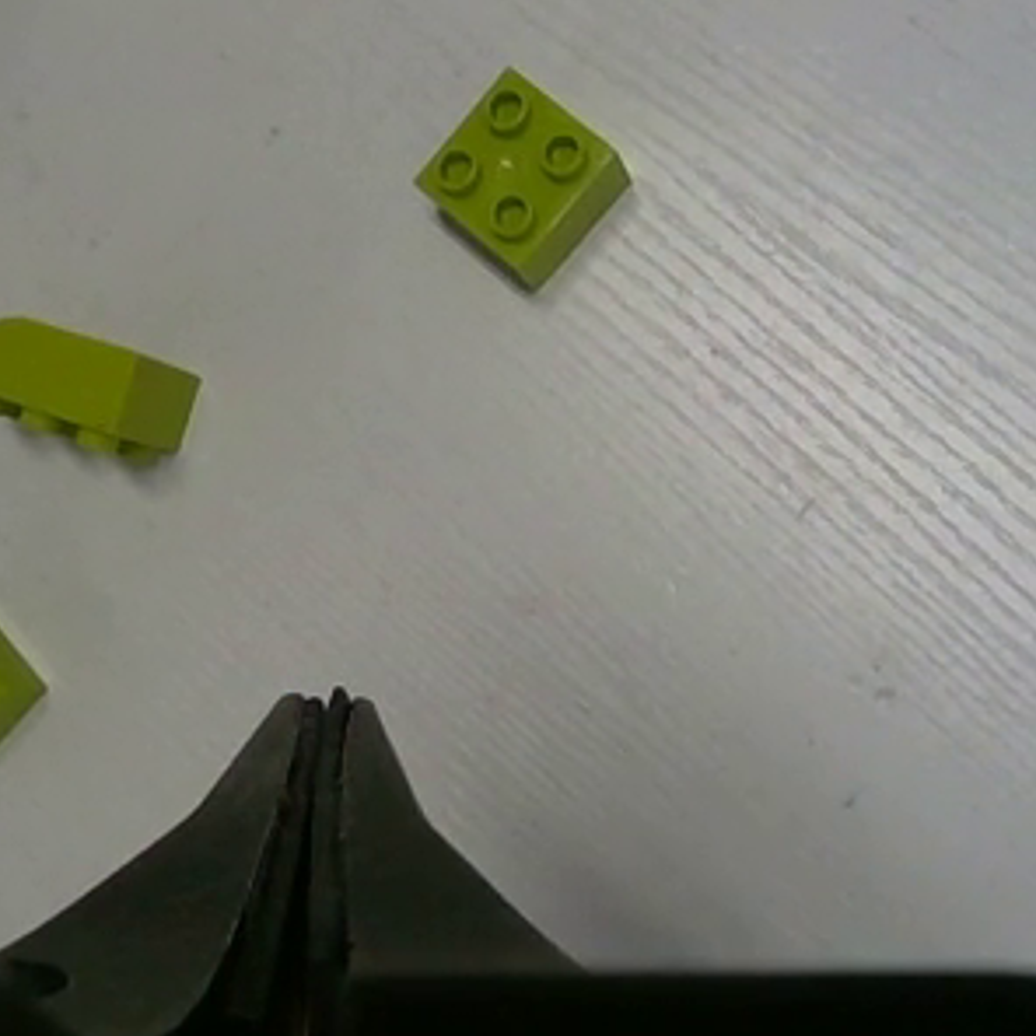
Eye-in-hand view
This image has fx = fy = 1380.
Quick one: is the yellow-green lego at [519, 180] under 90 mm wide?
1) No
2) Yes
2
